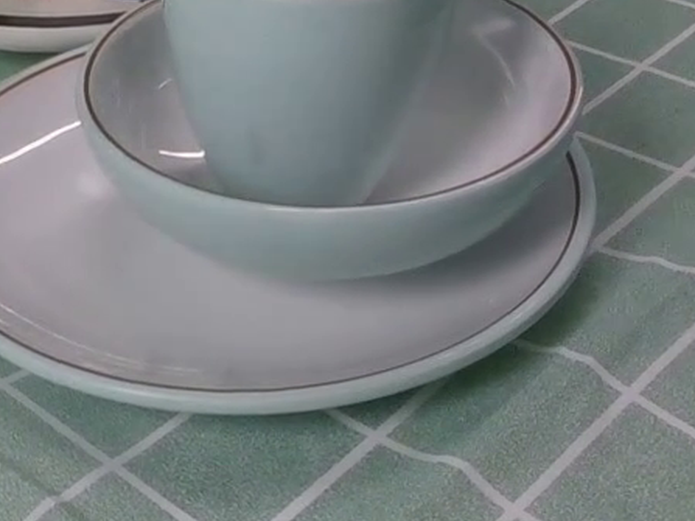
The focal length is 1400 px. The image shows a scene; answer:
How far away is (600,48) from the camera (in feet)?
1.572

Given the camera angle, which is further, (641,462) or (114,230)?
(114,230)

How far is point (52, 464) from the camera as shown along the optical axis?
0.318 meters

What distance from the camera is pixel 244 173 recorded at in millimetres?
357

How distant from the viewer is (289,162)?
0.351 m

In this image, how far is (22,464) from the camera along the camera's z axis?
31.7 centimetres

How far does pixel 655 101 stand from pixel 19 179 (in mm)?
200

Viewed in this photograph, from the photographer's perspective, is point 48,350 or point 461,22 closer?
point 48,350

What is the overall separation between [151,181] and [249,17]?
0.143 feet

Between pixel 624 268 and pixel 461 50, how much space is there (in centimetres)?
7.6

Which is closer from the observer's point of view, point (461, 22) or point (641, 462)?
point (641, 462)

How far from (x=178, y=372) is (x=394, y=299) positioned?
2.29 inches

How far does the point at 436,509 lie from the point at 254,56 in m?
0.111

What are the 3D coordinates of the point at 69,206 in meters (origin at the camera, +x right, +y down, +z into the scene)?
(-0.076, -0.015, 0.381)

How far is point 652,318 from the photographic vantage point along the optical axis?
365 millimetres

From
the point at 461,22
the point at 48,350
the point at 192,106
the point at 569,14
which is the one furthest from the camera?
the point at 569,14

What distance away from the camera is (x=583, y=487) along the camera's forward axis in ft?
1.040

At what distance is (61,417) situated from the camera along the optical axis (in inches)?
12.99

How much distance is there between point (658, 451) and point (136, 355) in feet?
0.405

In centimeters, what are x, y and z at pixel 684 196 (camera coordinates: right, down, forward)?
(9.5, -1.8, 40.9)

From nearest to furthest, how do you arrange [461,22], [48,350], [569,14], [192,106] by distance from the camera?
1. [48,350]
2. [192,106]
3. [461,22]
4. [569,14]

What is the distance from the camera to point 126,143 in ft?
1.170

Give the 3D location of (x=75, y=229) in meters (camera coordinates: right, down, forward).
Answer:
(-0.074, -0.008, 0.376)
